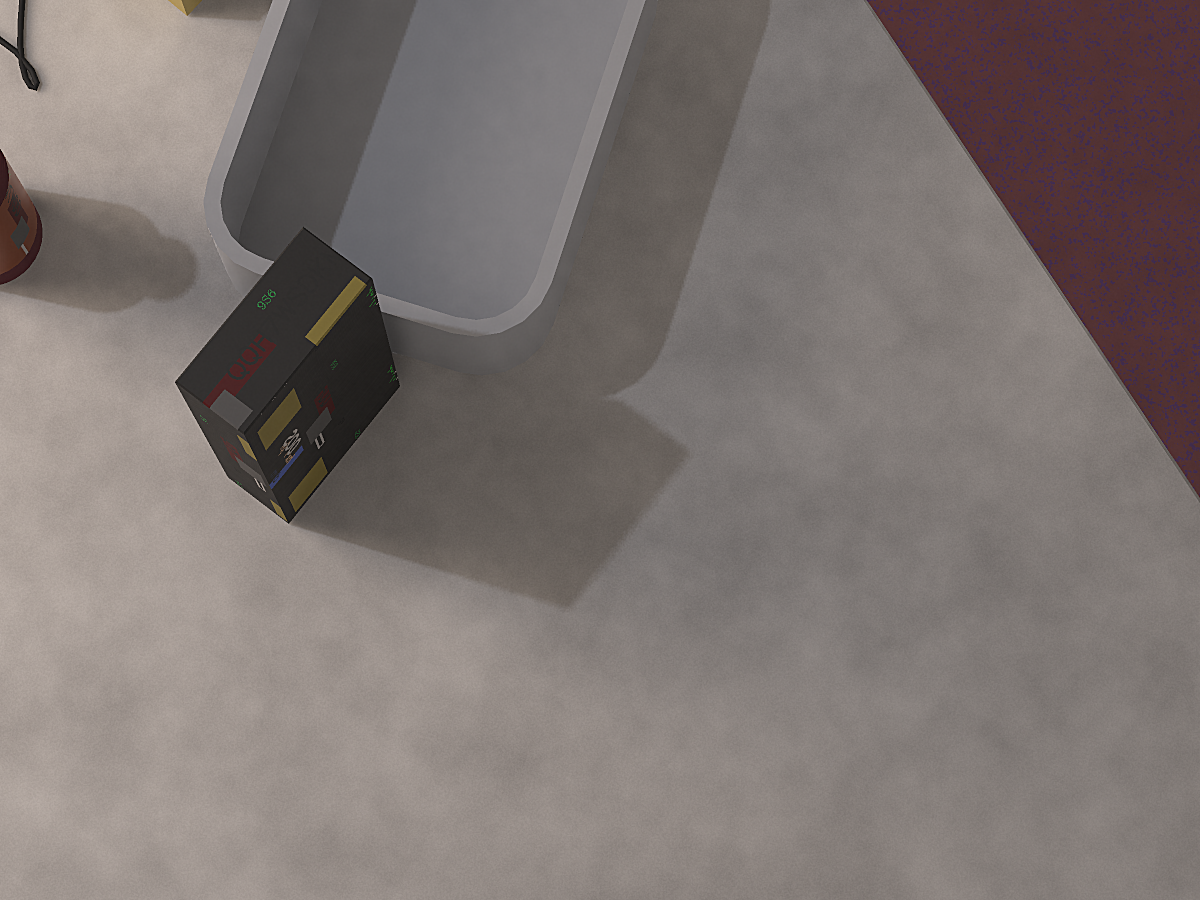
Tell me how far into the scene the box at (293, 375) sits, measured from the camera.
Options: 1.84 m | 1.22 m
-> 1.22 m
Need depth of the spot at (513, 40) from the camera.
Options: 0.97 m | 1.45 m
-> 1.45 m
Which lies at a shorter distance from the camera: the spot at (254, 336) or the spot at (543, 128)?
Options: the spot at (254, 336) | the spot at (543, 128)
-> the spot at (254, 336)
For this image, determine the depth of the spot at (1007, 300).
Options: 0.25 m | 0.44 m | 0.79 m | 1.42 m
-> 1.42 m
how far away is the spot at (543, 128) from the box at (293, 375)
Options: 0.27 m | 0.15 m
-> 0.27 m
